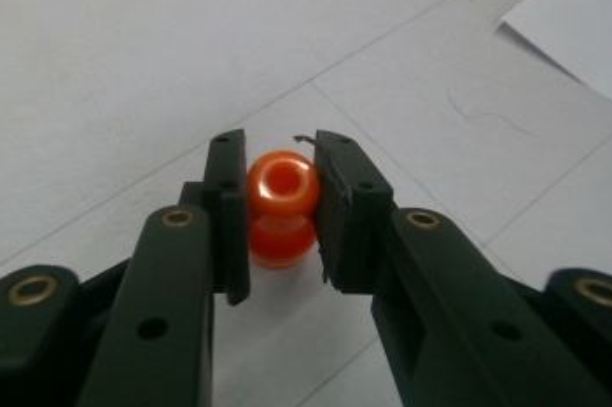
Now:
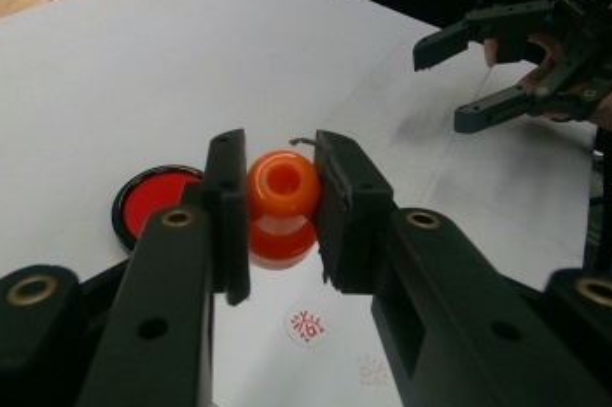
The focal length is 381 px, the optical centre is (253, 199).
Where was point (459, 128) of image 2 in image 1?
moved
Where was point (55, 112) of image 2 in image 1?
out of view
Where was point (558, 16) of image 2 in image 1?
out of view
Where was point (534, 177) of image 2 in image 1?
out of view
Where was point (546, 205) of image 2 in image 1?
out of view
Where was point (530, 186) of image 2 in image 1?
out of view
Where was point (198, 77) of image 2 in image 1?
out of view
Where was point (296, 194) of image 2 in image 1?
moved
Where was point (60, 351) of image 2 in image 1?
on the gripper
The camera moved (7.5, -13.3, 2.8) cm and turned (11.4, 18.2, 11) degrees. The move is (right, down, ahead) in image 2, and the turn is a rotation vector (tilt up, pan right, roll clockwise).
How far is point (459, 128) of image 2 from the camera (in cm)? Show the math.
Same point in image 1: it moved, so can't triangulate
Estimated depth ≈ 24.9 cm
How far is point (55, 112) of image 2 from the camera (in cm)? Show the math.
Same point in image 1: out of view, so can't triangulate
Estimated depth ≈ 27.3 cm
